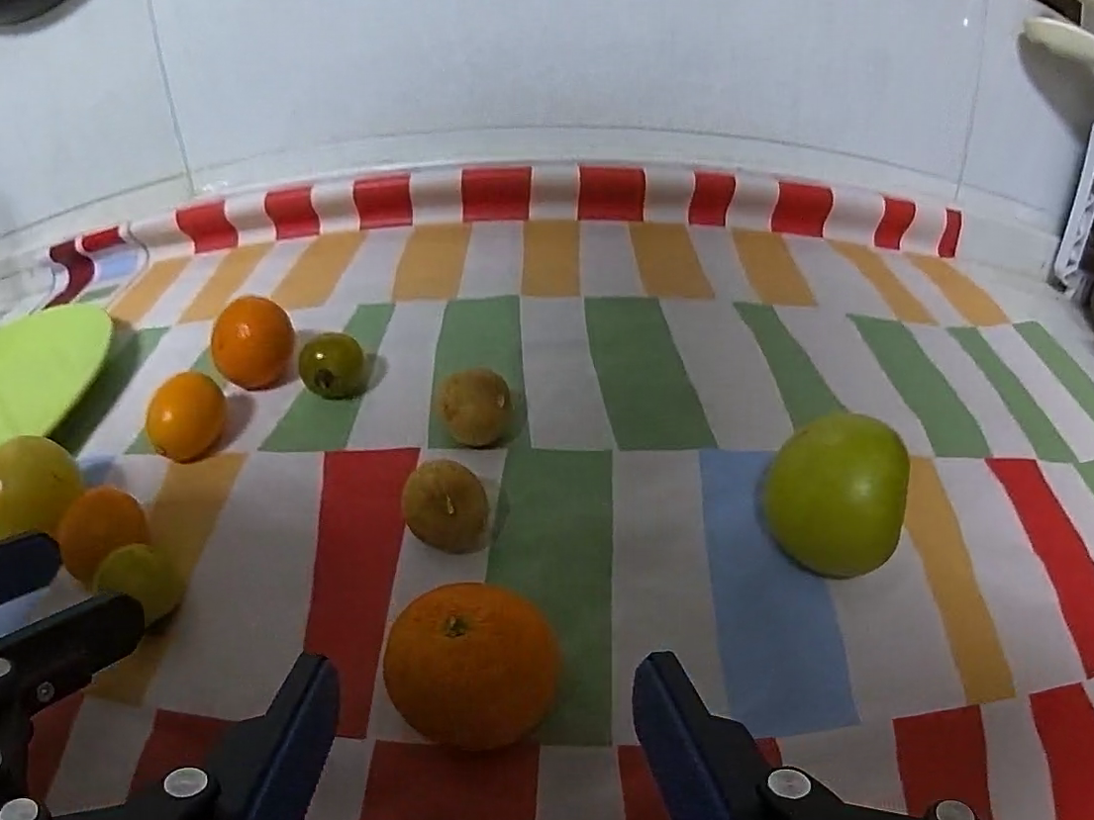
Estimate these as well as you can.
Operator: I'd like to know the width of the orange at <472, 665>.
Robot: 4cm.
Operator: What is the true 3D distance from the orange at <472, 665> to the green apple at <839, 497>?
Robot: 11cm.
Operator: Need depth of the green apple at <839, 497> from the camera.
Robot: 15cm.
